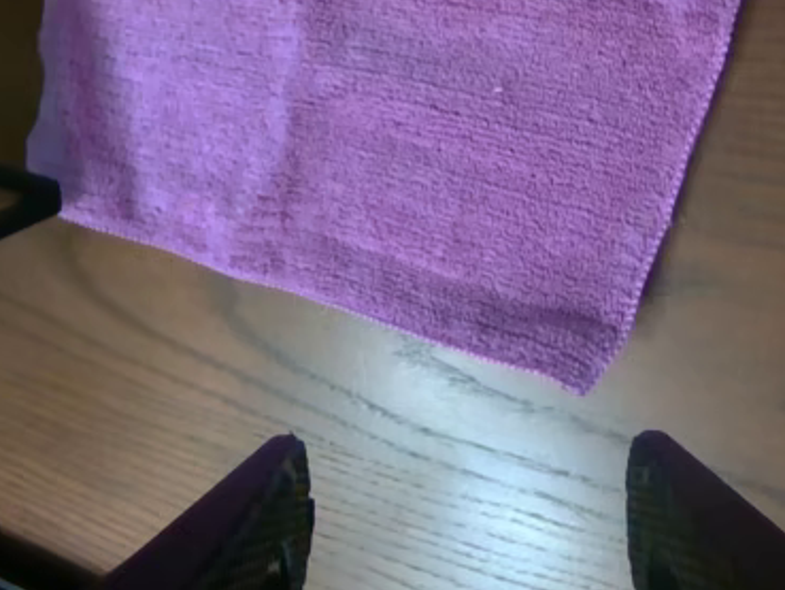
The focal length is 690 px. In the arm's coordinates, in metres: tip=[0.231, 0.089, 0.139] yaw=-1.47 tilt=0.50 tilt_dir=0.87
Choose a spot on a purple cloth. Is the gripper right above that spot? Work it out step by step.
Purple cloth: at (383, 45)
Spot straight below the gripper: (615, 307)
Offset right in the image: about -0.087 m
Offset up in the image: about 0.091 m
Image right, in the arm's axes = (cos(yaw), sin(yaw)) = (cos(-1.47), sin(-1.47)) = (0.101, -0.995)
Image up, in the arm's axes = (-sin(yaw), cos(yaw)) = (0.995, 0.101)
Move = offset right * image right + offset up * image up = -0.087 * (0.101, -0.995) + 0.091 * (0.995, 0.101) = (0.082, 0.096) m
New position = tip + move = (0.231, 0.089) + (0.082, 0.096) = (0.313, 0.185) m
Length of the move = sqrt(0.082^2 + 0.096^2) = 0.126 m
Lined up (within 0.02 m)? 0.126 >= 0.02, so no
